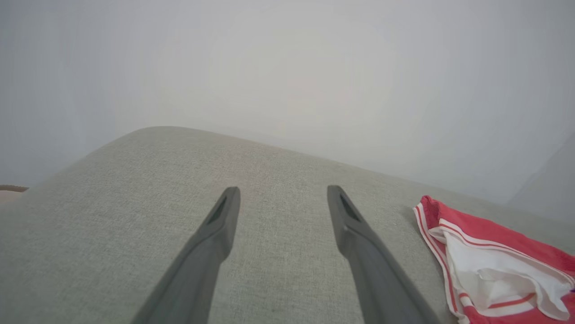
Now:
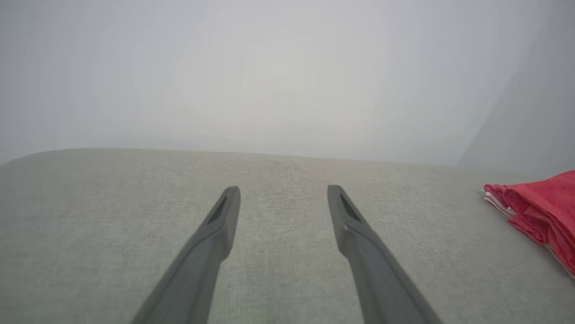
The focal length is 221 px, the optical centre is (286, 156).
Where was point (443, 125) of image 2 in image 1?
[494, 164]
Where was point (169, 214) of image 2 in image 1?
[264, 180]
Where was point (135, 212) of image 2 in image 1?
[242, 174]
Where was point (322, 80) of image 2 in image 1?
[382, 105]
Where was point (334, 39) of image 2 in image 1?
[399, 72]
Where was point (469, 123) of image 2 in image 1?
[523, 167]
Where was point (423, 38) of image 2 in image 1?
[483, 80]
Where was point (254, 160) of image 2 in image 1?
[320, 159]
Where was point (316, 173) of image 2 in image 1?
[369, 177]
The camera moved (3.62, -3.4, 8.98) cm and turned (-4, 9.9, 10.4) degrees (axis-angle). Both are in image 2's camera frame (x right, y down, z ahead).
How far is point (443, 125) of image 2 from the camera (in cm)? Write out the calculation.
Same point in image 1: (494, 164)
Lens distortion: too large to triangulate
Estimated depth ≈ 59.4 cm
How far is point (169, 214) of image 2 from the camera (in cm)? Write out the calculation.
Same point in image 1: (264, 180)
Lens distortion: small
With the camera's turn undone = (264, 180) rotated by (4, -9.9, -10.4) degrees = (228, 172)
Disparity in x = 228 − 169 = 59 px
Pixels from centre = 228 − 286 = -58 px
Depth = (focal length × move right − pixels from centre × move ahead) ÷ disparity = (221 × 3.62 − (-58) × 8.98) ÷ 59 = (800.02 − (-520.84)) ÷ 59 = 1320.86 ÷ 59 = 22.4 cm
